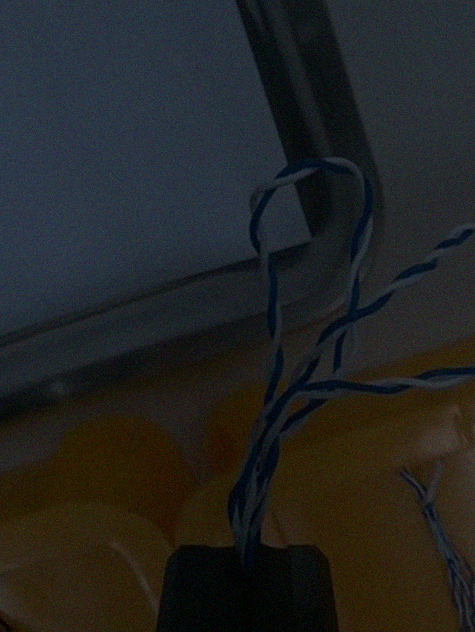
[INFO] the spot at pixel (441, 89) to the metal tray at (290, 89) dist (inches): 2.1
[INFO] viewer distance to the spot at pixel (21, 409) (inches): 9.2
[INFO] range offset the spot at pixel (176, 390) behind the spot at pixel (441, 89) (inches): 1.6
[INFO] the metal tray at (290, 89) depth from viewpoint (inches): 8.4
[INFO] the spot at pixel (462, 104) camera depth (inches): 8.9
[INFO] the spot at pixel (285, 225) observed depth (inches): 9.2
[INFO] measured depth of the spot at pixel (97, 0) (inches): 8.3
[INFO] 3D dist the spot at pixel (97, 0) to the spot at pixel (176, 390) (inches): 5.6
